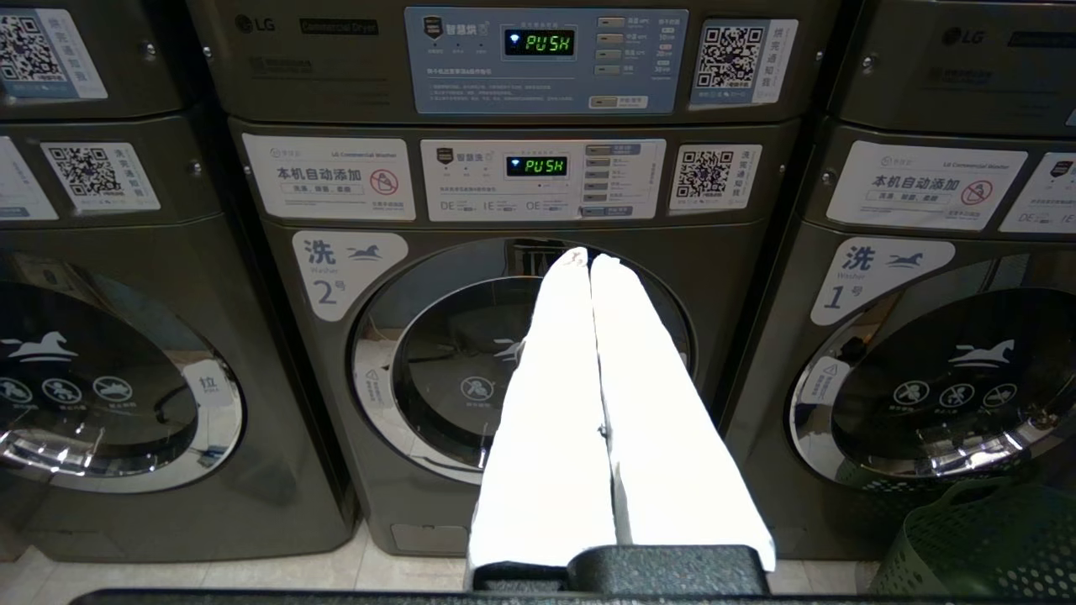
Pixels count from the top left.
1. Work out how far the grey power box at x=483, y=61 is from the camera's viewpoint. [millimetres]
The grey power box at x=483, y=61 appears at a camera distance of 562 mm.
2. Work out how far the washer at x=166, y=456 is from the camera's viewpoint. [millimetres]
The washer at x=166, y=456 appears at a camera distance of 968 mm.
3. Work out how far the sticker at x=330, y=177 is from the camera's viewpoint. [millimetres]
The sticker at x=330, y=177 appears at a camera distance of 643 mm.
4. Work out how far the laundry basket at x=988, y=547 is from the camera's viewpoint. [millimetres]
The laundry basket at x=988, y=547 appears at a camera distance of 1179 mm.
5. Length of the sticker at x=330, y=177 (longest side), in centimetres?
In real life, the sticker at x=330, y=177 is about 18.3 cm long.
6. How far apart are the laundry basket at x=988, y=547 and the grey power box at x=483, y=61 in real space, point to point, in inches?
The straight-line distance between the laundry basket at x=988, y=547 and the grey power box at x=483, y=61 is 55.7 in.
